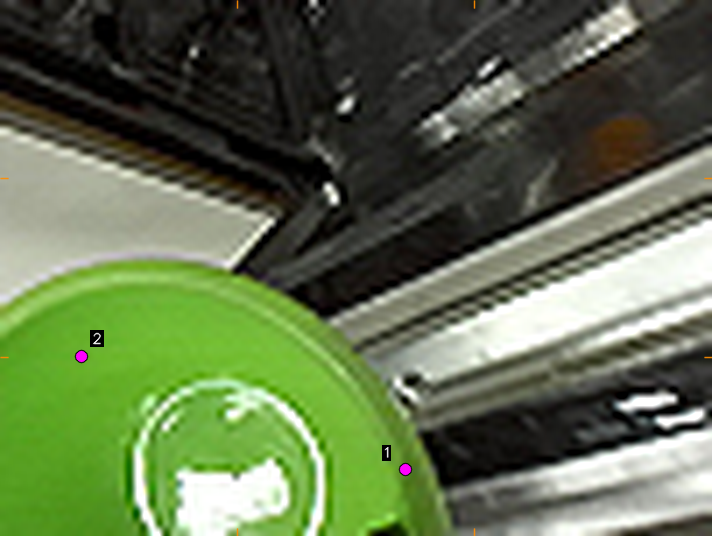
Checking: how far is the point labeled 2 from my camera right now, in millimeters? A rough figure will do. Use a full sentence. The picture puts the point labeled 2 at a depth of 188mm.
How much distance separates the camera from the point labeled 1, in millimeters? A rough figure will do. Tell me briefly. Measured from the camera, the point labeled 1 is 155mm away.
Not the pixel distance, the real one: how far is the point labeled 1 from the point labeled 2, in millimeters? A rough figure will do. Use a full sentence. From the point labeled 1 to the point labeled 2 it is 103mm.
